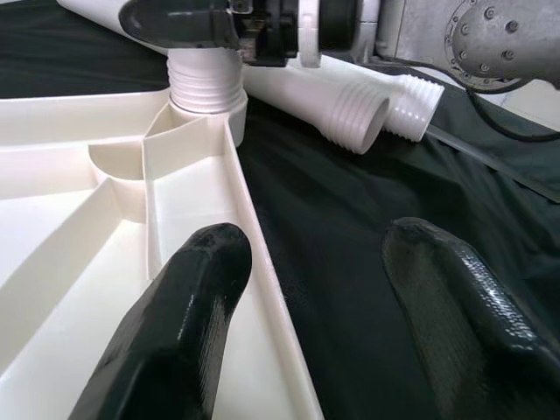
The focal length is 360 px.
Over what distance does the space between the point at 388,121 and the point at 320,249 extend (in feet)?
0.468

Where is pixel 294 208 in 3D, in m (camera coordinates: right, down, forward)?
(0.008, -0.001, 0.265)

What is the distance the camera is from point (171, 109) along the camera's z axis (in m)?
0.255

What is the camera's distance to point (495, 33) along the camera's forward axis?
170 mm

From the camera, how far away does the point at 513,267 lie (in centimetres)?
26.0

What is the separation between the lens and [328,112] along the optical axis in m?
0.293

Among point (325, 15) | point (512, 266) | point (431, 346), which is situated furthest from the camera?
point (512, 266)

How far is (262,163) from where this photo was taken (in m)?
0.294

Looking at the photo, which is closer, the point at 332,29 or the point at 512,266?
the point at 332,29

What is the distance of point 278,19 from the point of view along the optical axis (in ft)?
0.620

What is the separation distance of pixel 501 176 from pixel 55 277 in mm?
358

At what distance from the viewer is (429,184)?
306 millimetres

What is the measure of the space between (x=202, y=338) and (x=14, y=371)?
15.2cm

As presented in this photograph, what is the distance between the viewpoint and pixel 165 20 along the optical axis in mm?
197

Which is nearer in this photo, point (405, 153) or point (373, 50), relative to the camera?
point (373, 50)

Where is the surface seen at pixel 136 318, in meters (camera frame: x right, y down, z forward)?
(-0.025, 0.019, 0.062)

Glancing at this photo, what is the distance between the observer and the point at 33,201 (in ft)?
0.724

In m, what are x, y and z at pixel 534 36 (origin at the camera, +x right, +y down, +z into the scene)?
(0.116, -0.080, 0.164)

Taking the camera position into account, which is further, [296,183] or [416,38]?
[296,183]

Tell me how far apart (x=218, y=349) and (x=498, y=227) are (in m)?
0.280

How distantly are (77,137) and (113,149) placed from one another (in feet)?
0.075

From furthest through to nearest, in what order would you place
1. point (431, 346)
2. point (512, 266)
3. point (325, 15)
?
point (512, 266) > point (325, 15) > point (431, 346)

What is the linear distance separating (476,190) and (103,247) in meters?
0.296
